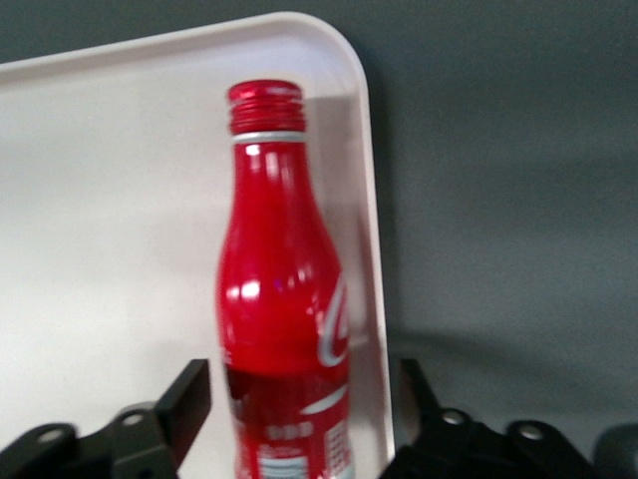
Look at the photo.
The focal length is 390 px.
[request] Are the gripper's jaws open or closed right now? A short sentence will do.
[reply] The gripper is open.
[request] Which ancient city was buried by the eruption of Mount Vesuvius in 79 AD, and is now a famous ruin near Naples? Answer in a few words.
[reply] The Roman city of Pompeii
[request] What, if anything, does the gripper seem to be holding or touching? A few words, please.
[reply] Nothing that I can see
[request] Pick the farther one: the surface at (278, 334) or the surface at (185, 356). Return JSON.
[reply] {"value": "surface at (185, 356)"}
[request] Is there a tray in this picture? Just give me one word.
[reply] Yes
